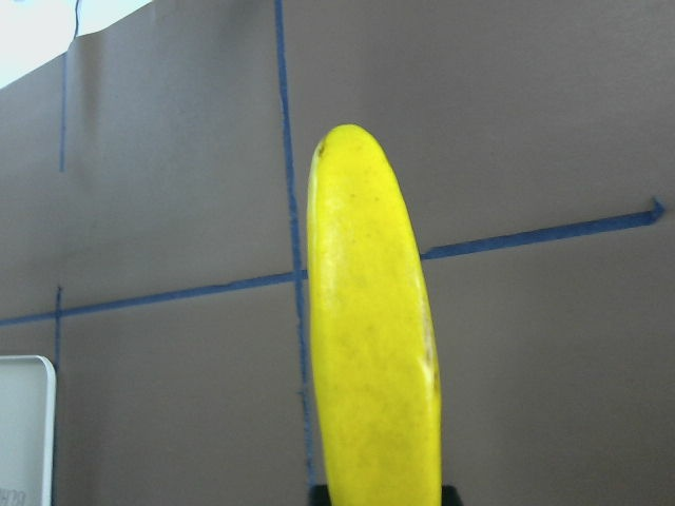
Operator: Estimate how far from the lens the surface at (455, 327) is. Answer in cm. Digits only.
Robot: 40.6
Operator: Can you tell if the surface at (74, 224) is more than 50 cm away from the camera?
Robot: yes
Operator: I want to know how far the surface at (159, 141) is from the camera. Answer in cm. Digits only.
Robot: 65.6
Operator: In this picture, how far from the camera is the surface at (255, 264), in cm? Digits only.
Robot: 53.4
Operator: What is the distance between the camera and the surface at (301, 290), in cm? Digits only.
Robot: 49.7
